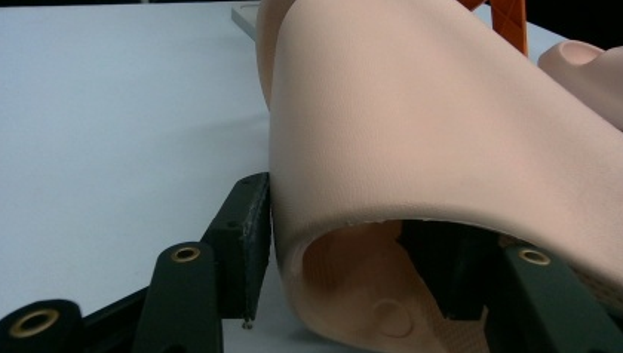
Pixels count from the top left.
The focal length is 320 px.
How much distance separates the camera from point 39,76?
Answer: 8.8 in
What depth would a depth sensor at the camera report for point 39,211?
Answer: 5.9 in
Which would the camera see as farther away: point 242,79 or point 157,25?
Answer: Point 157,25
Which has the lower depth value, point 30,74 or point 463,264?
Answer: Point 463,264
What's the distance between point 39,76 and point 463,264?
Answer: 11.3 in
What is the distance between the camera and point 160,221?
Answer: 6.1 in
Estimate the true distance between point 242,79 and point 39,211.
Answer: 6.5 in
